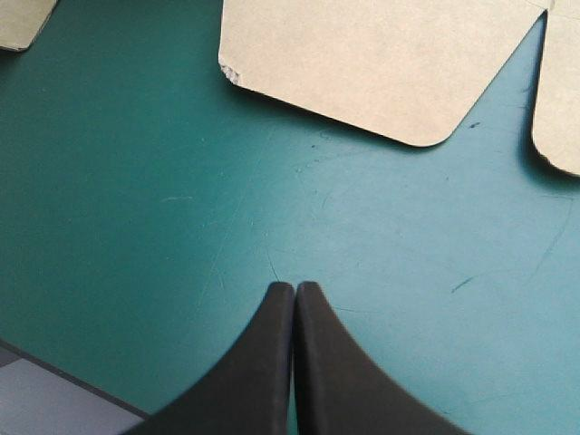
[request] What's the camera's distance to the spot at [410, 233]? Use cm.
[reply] 20.6 cm
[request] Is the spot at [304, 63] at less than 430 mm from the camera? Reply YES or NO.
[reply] YES
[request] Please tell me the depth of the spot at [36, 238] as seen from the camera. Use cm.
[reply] 22.4 cm
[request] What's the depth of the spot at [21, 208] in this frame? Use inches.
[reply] 9.0 in
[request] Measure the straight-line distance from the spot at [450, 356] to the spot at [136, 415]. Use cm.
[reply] 13.6 cm
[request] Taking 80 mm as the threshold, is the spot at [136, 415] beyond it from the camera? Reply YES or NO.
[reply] YES
